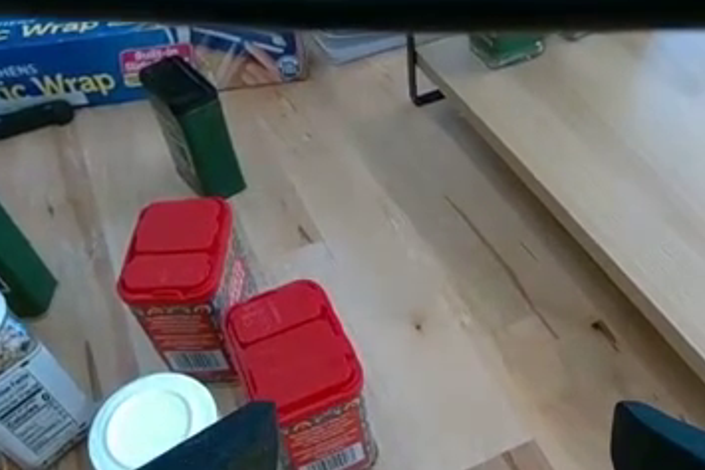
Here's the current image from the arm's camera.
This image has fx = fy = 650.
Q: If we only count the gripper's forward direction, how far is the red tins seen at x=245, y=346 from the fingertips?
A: Roughly 6.0 in
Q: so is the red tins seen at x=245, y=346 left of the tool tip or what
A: Yep
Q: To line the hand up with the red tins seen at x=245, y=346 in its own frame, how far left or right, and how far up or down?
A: Left 2.8 in / down 1.9 in
